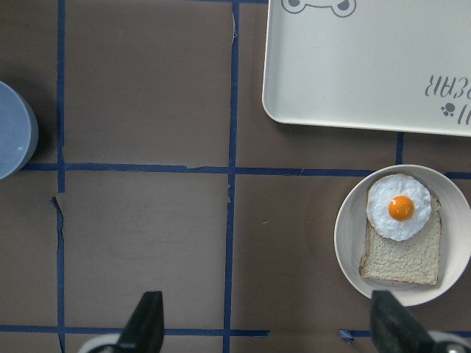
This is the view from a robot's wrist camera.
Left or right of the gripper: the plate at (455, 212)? right
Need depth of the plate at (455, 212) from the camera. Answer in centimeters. 47.6 centimeters
